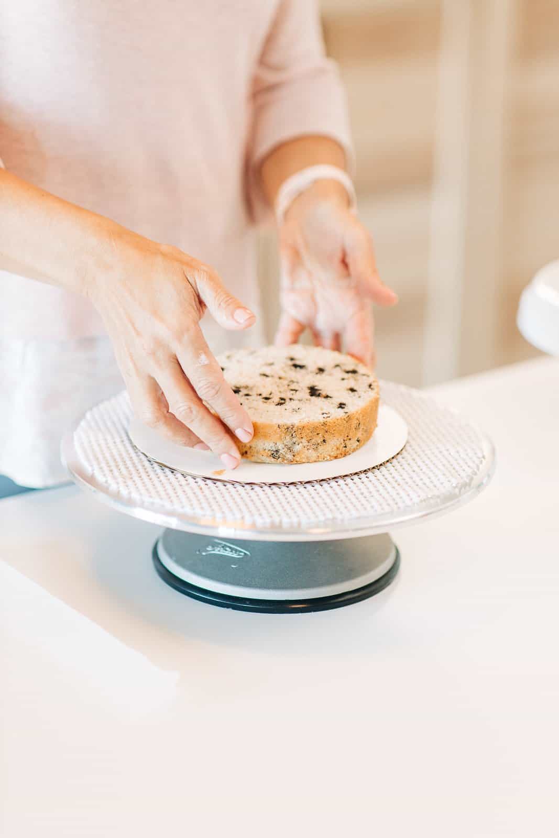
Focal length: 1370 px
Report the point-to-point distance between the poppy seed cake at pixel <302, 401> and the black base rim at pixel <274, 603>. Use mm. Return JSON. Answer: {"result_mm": 154}
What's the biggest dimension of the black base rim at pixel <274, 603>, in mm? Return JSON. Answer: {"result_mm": 153}
